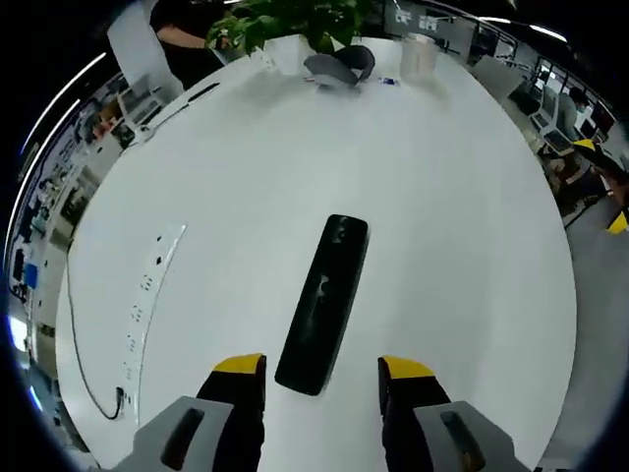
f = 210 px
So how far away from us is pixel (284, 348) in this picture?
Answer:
~0.147 m.
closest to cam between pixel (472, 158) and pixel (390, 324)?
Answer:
Pixel (390, 324).
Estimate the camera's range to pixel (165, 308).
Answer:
~0.174 m.
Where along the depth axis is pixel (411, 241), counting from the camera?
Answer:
~0.184 m.
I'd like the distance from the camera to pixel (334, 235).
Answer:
~0.178 m.
